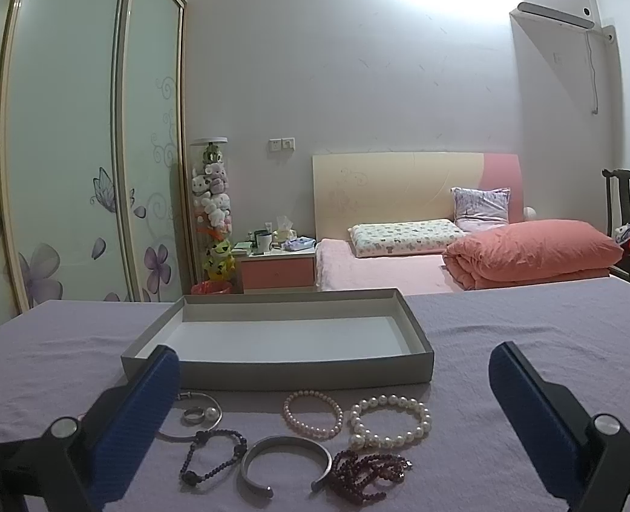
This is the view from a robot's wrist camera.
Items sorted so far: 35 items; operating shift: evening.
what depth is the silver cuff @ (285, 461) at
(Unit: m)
0.249
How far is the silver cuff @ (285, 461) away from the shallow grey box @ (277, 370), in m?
0.099
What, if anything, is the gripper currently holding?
Nothing
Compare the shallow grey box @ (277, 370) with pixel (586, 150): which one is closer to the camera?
shallow grey box @ (277, 370)
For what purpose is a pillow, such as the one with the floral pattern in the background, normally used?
It is normally used to support the head while a person sleeps or rests.
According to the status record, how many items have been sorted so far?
35 items
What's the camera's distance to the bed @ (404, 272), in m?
1.677
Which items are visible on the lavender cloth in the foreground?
A shallow grey box, several beaded bracelets, an open silver cuff, and a thin silver bangle with a small ring-like piece are visible.
